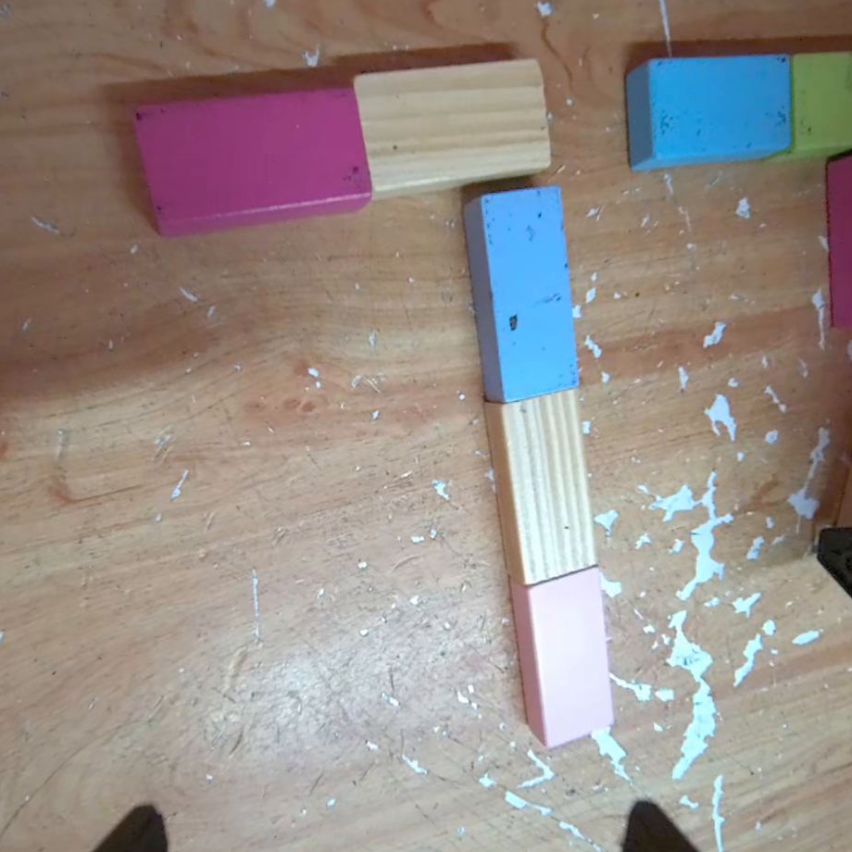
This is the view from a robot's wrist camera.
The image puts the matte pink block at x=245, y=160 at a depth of 17 centimeters.
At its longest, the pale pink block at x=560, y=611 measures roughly 6 centimeters.
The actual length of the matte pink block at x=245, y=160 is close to 6 centimeters.
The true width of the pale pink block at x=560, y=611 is 3 centimeters.
